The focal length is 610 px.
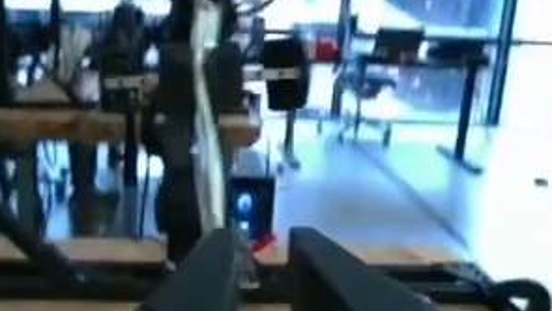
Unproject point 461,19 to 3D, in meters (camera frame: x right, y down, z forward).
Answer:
(1.363, -1.011, 4.671)

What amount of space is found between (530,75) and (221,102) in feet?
15.67

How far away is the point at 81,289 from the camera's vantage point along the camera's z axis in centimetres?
68.6

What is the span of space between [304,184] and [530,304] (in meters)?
2.93

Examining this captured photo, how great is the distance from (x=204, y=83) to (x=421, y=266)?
429 mm

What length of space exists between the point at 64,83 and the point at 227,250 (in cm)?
194.3

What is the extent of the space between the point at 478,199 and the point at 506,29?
5.566 ft

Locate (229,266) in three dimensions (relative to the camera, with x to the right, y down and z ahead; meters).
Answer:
(-0.007, 0.016, 0.087)

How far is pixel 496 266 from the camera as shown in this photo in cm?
278.6

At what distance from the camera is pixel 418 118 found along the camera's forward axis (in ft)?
15.14

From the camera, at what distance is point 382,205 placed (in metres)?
3.41

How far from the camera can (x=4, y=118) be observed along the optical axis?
5.207ft

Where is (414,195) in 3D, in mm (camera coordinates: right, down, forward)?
(795, 233, 3641)

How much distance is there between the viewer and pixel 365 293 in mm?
80

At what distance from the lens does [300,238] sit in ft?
0.33

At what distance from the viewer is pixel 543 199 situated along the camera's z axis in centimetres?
377.1

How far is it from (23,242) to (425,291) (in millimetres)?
476

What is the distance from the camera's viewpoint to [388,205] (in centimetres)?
341.9
